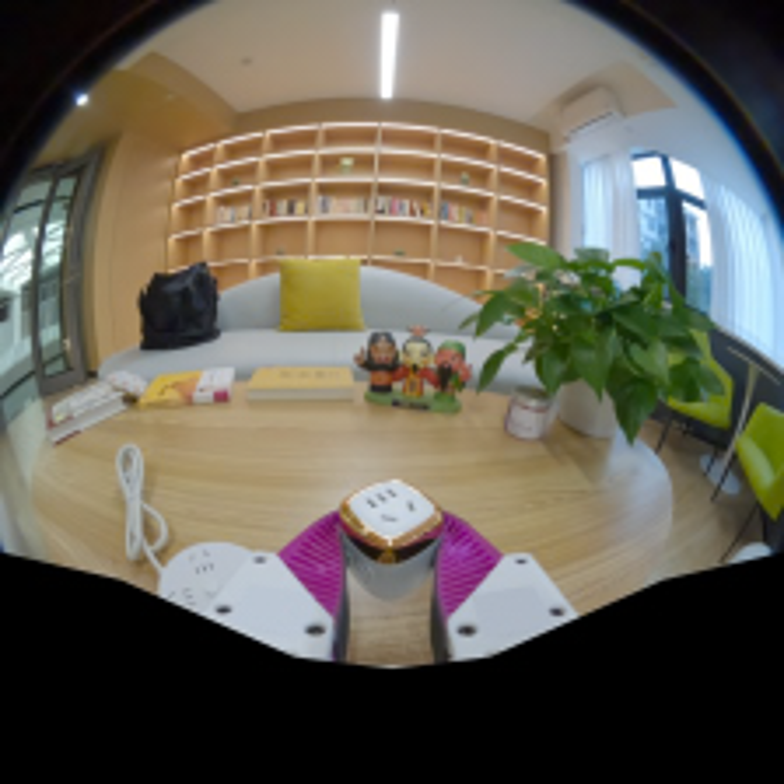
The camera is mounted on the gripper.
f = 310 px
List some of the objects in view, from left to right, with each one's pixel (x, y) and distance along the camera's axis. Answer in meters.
1. black bag: [176, 309], 0.925 m
2. yellow book: [187, 386], 0.507 m
3. gray sofa: [250, 313], 1.358 m
4. yellow book: [267, 383], 0.542 m
5. yellow pillow: [316, 295], 1.327 m
6. colorful figurine: [383, 355], 0.535 m
7. colorful figurine: [414, 372], 0.540 m
8. colorful figurine: [453, 369], 0.518 m
9. small labeled jar: [530, 411], 0.436 m

